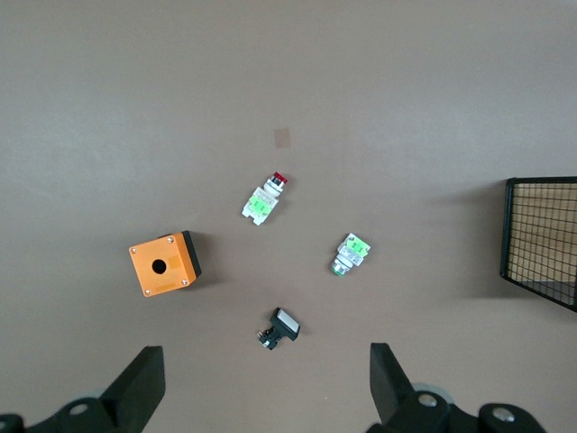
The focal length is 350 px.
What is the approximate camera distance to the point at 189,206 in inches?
21.80

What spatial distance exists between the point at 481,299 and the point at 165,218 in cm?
52.3

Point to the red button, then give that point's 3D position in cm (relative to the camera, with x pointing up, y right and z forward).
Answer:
(266,199), at (3.1, -3.7, 52.4)

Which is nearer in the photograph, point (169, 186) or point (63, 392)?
point (169, 186)

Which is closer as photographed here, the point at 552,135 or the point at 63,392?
the point at 552,135

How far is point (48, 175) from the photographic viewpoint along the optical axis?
21.85 inches

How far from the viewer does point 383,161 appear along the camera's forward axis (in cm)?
53.6

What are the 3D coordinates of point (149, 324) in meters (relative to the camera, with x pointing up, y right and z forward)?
(-0.173, -0.236, 0.578)

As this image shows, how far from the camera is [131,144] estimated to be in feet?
1.790

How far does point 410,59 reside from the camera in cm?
51.8

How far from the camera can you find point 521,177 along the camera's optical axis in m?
0.532

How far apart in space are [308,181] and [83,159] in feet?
1.178

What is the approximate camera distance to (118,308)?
0.577m

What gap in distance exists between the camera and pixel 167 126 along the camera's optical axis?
1.774 ft

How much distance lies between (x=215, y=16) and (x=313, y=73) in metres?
0.170

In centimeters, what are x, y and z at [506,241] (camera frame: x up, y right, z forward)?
(-3.2, 33.3, 53.7)

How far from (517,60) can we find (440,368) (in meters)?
0.492
